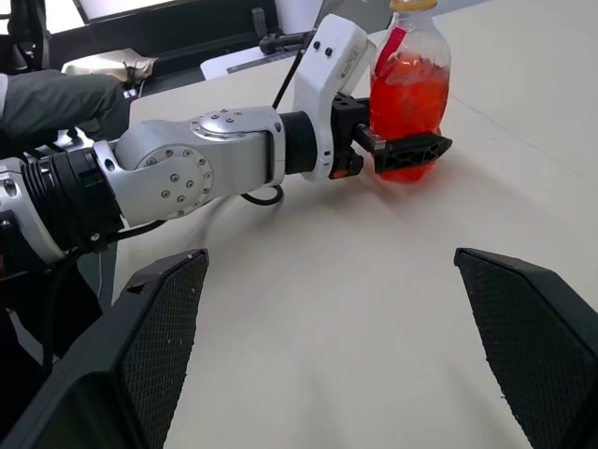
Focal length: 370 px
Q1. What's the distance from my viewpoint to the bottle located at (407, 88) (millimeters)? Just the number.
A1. 281

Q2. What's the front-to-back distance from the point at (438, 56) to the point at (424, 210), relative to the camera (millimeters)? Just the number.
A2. 50

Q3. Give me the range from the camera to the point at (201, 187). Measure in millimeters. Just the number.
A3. 248

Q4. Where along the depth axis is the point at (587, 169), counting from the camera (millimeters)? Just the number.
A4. 334

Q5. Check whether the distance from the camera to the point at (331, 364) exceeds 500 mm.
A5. No

